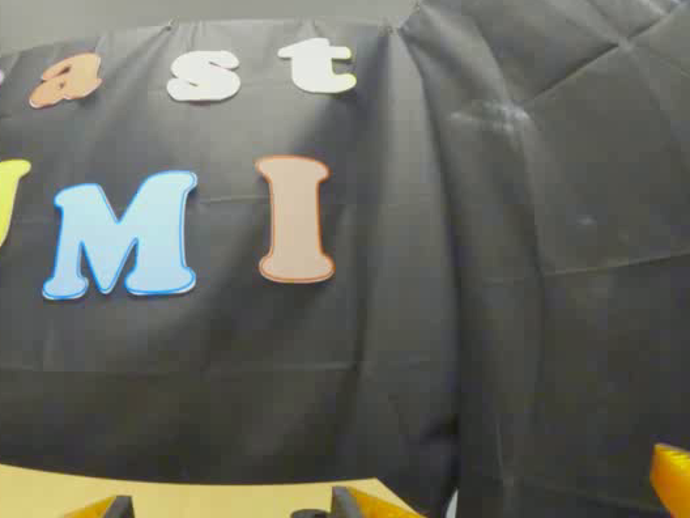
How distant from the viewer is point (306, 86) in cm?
72.1

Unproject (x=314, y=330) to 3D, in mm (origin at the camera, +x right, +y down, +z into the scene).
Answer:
(-44, 119, 610)

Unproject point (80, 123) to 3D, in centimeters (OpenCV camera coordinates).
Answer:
(-43.8, -28.9, 59.1)

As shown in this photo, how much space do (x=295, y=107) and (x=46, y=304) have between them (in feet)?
1.83

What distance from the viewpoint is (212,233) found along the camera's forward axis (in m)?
0.60

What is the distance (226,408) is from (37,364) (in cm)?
30.0

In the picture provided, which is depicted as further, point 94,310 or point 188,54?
point 188,54

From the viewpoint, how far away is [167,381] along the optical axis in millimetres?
529

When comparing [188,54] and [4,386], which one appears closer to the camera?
[4,386]

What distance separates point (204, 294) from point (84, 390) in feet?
0.80

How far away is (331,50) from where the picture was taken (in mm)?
756

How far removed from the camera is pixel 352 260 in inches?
25.66

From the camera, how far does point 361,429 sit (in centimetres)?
59.5

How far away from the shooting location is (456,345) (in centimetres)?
66.1

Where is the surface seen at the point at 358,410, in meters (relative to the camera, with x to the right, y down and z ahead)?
(0.030, 0.257, 0.602)

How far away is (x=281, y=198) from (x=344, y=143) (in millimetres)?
172

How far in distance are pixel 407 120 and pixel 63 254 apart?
0.63 metres

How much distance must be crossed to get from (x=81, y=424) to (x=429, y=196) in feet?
2.26

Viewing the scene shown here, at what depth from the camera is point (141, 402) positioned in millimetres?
511

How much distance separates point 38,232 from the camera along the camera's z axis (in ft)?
1.72

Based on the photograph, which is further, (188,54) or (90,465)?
(188,54)
